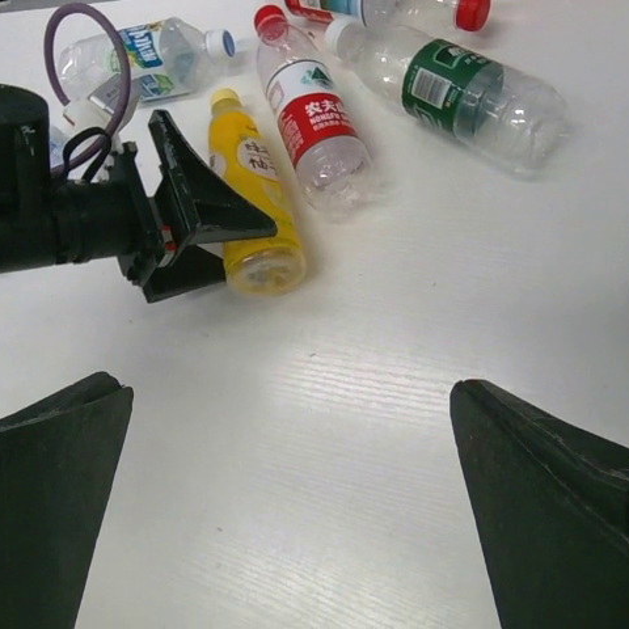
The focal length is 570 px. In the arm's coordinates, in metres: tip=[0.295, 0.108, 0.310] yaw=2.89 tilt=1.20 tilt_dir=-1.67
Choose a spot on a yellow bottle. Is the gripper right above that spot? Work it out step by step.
Yellow bottle: at (265, 262)
Where the gripper would land: (446, 448)
Gap right in the picture ≈ -0.124 m
Gap up in the picture ≈ 0.145 m
Picture right, in the arm's axes = (cos(yaw), sin(yaw)) = (cos(2.89), sin(2.89)) = (-0.969, 0.249)
Picture up, in the arm's axes = (-sin(yaw), cos(yaw)) = (-0.249, -0.969)
Move = gap right × picture right + gap up × picture up = -0.124 × (-0.969, 0.249) + 0.145 × (-0.249, -0.969) = (0.084, -0.171) m
Goal = tip + move = (0.295, 0.108) + (0.084, -0.171) = (0.379, -0.063) m
Distance to move = √(0.084² + (-0.171)²) = 0.191 m
Lined up (within 0.02 m)? 0.191 ≥ 0.02, so no
